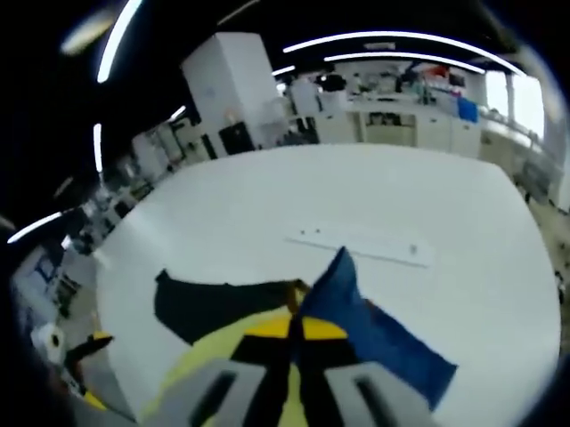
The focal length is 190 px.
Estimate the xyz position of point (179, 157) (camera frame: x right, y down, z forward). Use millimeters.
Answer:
(-3700, -2417, 4986)

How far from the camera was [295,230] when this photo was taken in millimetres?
424

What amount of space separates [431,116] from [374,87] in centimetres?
399.6

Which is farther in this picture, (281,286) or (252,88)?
(252,88)

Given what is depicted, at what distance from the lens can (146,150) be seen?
401.8cm

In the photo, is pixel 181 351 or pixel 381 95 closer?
pixel 181 351

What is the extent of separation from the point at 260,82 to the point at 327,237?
9.656 ft

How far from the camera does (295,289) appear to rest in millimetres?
303

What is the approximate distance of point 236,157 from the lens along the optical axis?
1128 millimetres

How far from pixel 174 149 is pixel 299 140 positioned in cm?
489.2

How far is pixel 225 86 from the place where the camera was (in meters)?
1.878

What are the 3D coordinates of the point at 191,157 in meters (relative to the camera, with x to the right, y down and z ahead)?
(-3.340, -2.402, 5.190)

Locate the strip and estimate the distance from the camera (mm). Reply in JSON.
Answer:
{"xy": [361, 245], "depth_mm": 342}

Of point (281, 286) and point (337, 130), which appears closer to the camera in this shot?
point (281, 286)

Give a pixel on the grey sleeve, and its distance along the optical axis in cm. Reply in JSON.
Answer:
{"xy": [218, 304], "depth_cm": 31.5}

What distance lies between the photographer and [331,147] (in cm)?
79.9

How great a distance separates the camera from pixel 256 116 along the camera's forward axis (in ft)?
7.477

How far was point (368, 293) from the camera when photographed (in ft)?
0.877

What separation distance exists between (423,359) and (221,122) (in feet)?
10.056
